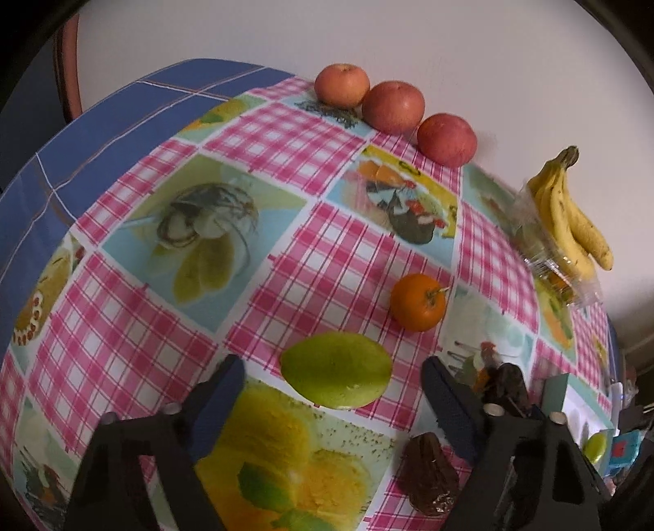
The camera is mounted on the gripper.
whats closer to the camera point (292,331) or point (466,144)
point (292,331)
What's the straight distance from point (271,400) over to point (514,359) in centimetres? Just the number.
20.0
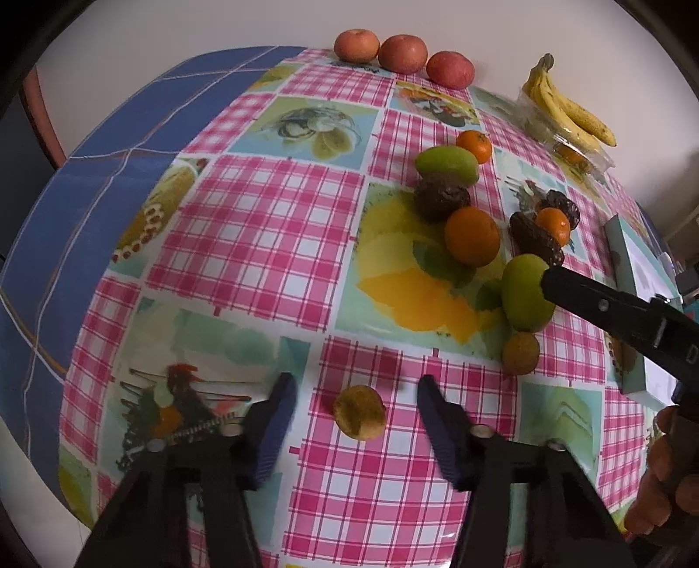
whats closer to the camera point (497,245) or point (300,198)
point (497,245)
What's the straight distance from point (564,426) over to point (300,198) in centimetres? Just the number.
24.7
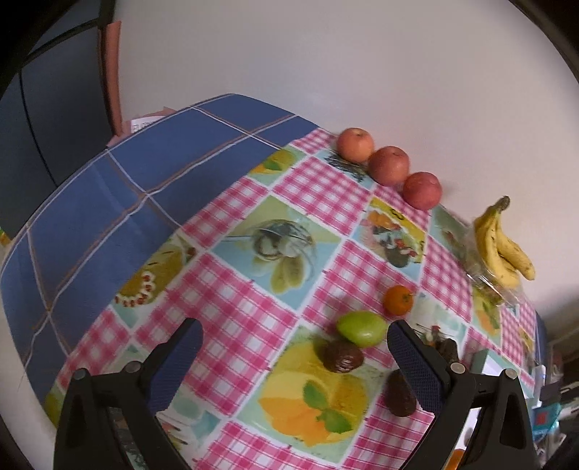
whats closer to the camera point (444,282) or point (292,374)
point (292,374)
What's the straight distance from point (444,282) over to point (292,374) in centimetres? Just the number.
26.0
